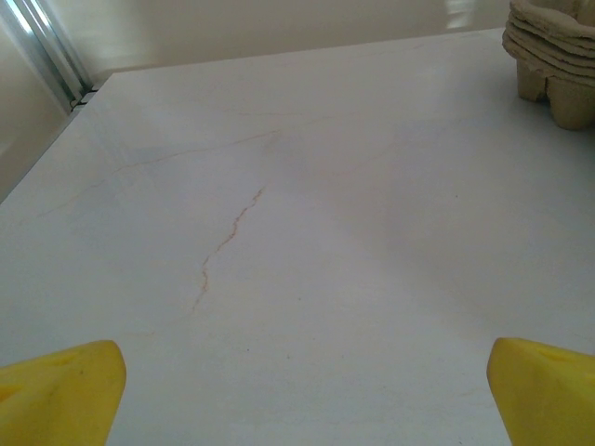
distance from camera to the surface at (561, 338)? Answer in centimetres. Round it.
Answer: 15 centimetres
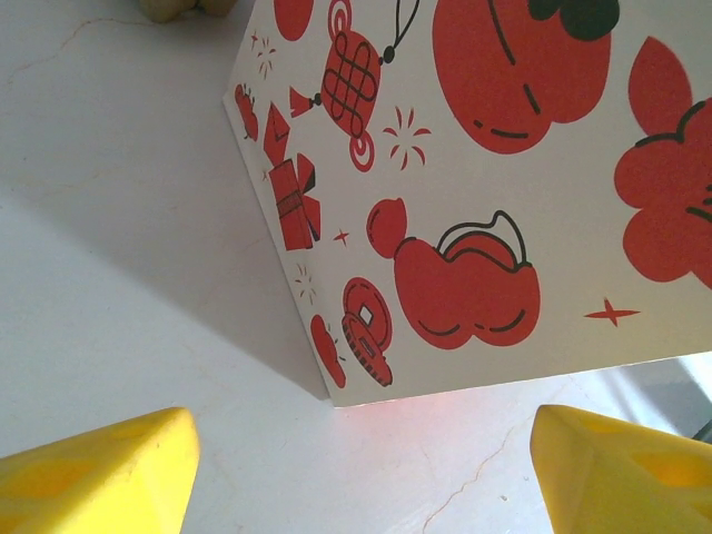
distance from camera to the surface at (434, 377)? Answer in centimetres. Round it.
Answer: 17 centimetres
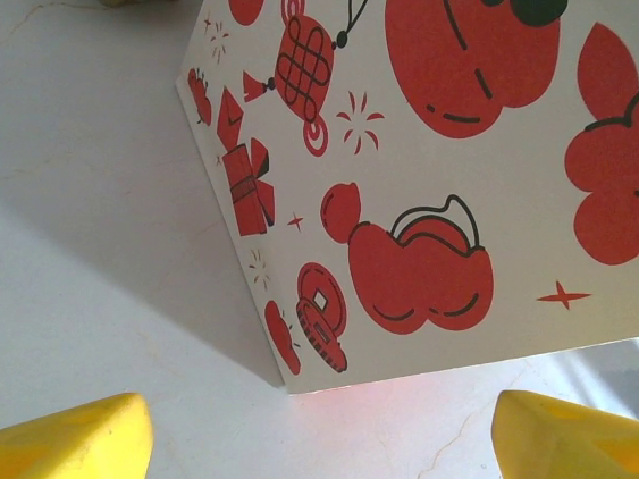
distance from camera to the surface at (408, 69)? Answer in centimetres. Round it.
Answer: 14 centimetres
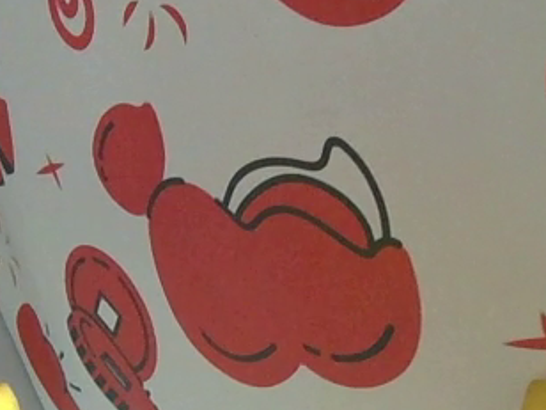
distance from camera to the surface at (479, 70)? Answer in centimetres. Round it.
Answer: 8 centimetres
